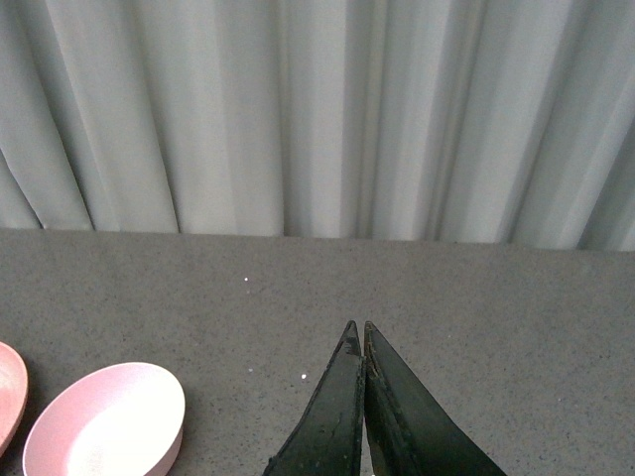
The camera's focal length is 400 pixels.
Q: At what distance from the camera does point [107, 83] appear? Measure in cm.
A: 50.6 centimetres
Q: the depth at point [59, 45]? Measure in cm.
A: 50.2 centimetres
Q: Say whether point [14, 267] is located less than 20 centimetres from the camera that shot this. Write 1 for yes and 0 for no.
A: 0
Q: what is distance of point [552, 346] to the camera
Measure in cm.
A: 45.1 centimetres
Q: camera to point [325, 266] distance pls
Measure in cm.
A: 57.5 centimetres
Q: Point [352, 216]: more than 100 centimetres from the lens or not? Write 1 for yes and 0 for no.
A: 0
